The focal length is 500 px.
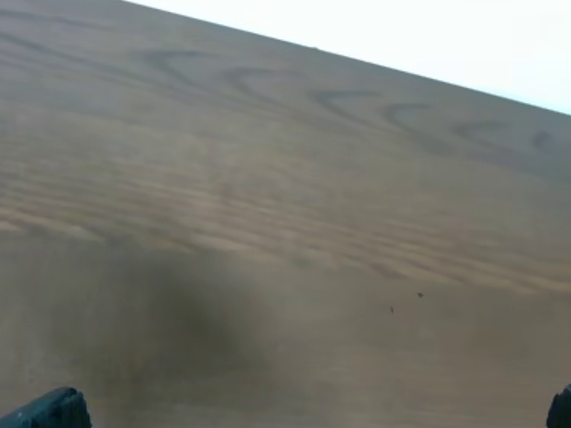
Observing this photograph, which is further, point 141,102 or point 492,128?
point 492,128

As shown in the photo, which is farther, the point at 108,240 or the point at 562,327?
the point at 562,327

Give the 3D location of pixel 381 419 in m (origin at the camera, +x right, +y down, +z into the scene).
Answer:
(0.077, 0.164, 0.380)

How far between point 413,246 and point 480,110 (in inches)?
11.86

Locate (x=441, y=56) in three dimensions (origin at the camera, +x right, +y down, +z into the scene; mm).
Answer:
(215, -216, 675)

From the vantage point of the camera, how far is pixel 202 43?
60.8 centimetres

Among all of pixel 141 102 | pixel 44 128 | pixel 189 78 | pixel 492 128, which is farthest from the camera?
pixel 492 128

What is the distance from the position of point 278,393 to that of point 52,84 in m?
0.370

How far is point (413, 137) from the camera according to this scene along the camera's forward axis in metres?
0.610

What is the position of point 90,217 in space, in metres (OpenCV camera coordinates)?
(-0.162, 0.004, 0.424)

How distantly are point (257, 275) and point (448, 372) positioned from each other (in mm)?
190

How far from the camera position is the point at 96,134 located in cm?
48.0

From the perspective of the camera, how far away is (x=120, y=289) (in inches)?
15.46

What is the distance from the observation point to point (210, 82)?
569mm

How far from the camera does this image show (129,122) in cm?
50.1

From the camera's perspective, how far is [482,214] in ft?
1.831

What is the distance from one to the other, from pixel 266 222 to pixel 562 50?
1.654 ft

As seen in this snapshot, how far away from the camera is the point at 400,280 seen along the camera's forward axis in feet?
1.540

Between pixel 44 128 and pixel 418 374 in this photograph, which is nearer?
pixel 418 374

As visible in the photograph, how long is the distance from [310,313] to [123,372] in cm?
15.5

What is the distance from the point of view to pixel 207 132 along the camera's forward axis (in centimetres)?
51.9

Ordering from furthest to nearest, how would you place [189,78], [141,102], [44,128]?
[189,78] > [141,102] > [44,128]

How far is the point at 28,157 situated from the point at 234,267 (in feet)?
0.667
